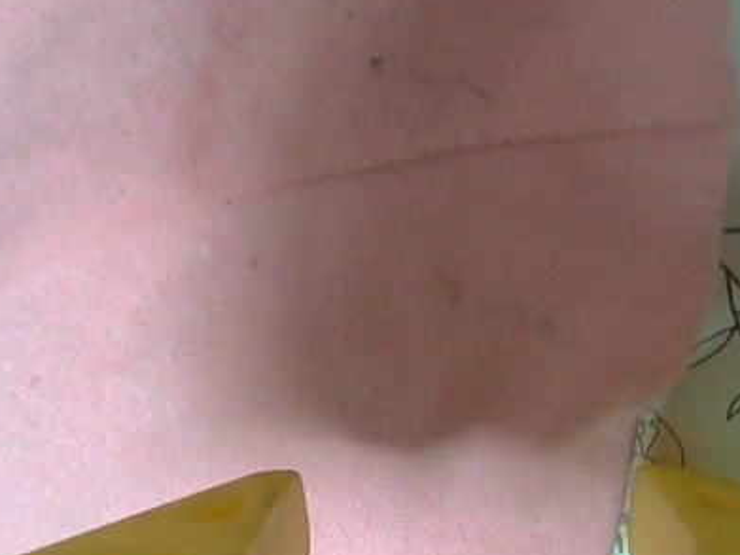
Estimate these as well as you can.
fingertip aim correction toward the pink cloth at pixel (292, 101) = 2.3 centimetres left, 4.5 centimetres up
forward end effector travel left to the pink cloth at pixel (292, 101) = 2.4 centimetres
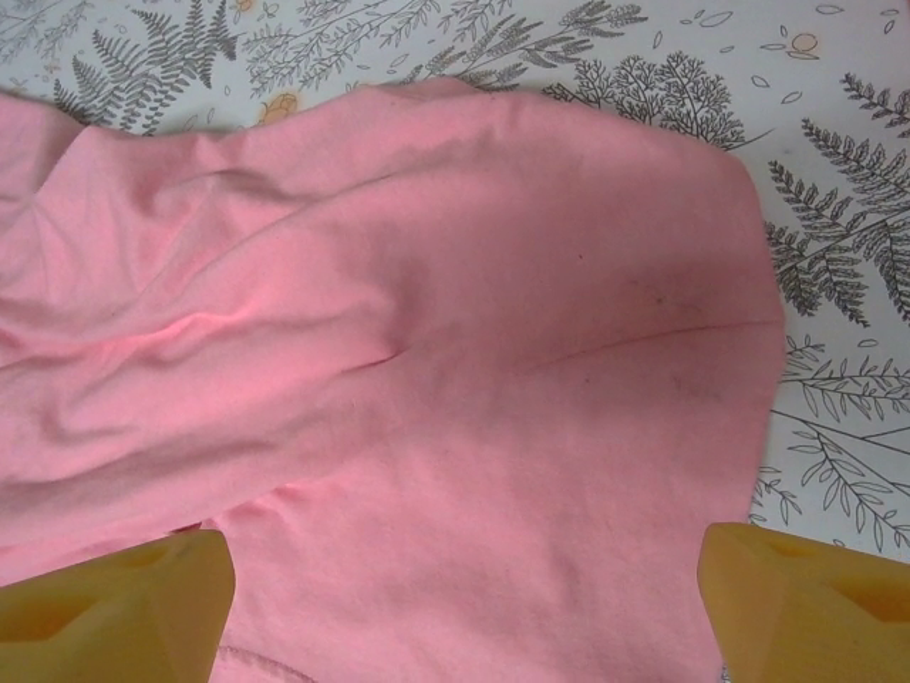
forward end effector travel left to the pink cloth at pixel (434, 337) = 12.0 centimetres
